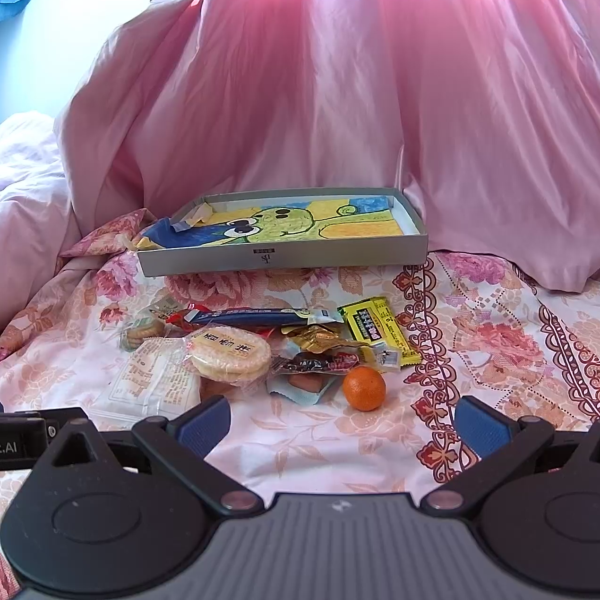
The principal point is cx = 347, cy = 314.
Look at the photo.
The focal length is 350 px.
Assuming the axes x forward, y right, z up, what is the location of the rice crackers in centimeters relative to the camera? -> 26.9, -9.1, -3.1
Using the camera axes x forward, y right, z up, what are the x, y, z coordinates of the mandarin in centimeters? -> 27.4, 1.7, -5.8
